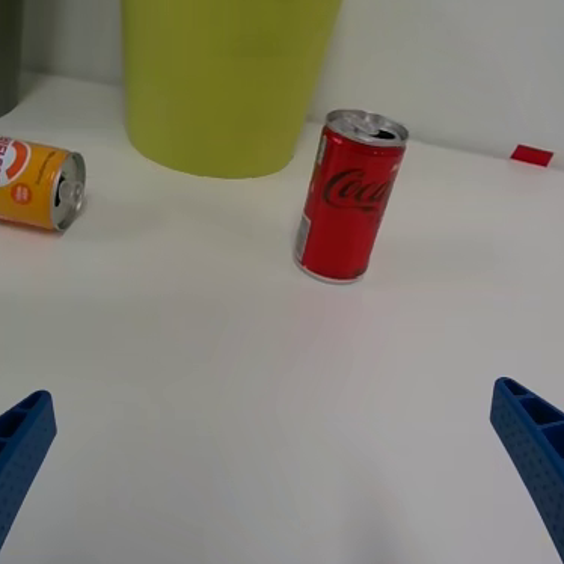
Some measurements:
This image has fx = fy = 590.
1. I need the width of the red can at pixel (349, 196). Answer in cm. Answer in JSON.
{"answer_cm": 5.0}
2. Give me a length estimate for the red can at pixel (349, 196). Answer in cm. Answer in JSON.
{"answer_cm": 11.1}
